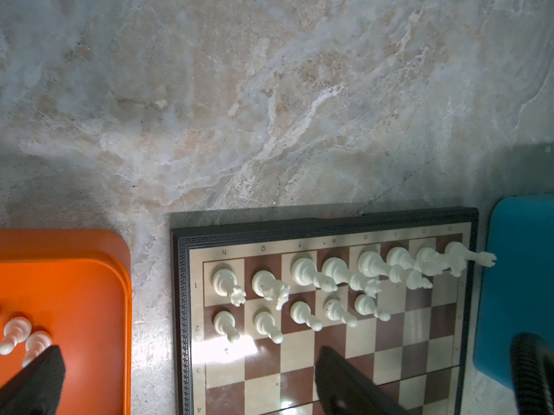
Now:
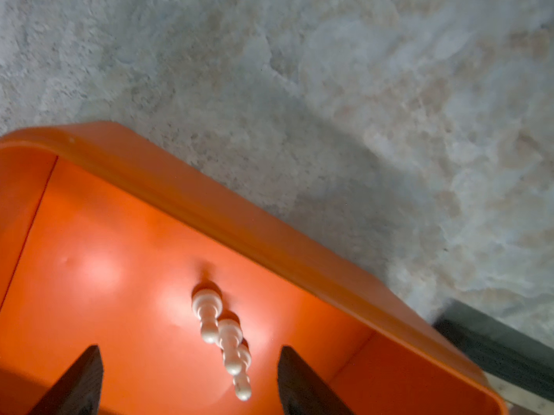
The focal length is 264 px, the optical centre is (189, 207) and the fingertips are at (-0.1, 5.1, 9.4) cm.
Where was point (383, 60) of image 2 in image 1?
out of view
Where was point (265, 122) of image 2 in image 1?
out of view
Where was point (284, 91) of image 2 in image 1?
out of view
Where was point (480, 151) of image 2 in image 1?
[102, 120]
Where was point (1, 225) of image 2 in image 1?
out of view
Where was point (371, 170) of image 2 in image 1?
[43, 165]
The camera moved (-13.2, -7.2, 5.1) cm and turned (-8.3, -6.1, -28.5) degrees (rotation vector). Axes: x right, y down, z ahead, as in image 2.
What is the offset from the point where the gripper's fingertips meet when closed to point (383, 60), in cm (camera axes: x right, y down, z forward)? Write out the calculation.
Match in image 1: out of view, so can't triangulate
Depth ≈ 10.7 cm
Right of the camera ≈ 7.9 cm
Down from the camera ≈ -5.6 cm
From the fingertips = (right, down, depth) − fingertips = (7.9, -5.6, 10.7) − (-0.1, 5.1, 9.4) = (8.0, -10.7, 1.3) cm
Between the fingers? no
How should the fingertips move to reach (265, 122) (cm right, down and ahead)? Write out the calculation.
Match in image 1: out of view, so can't triangulate
Depth ≈ 11.4 cm
Right of the camera ≈ 3.3 cm
Down from the camera ≈ -3.4 cm
From the fingertips = (right, down, depth) − fingertips = (3.3, -3.4, 11.4) − (-0.1, 5.1, 9.4) = (3.4, -8.5, 2.0) cm
Between the fingers? no
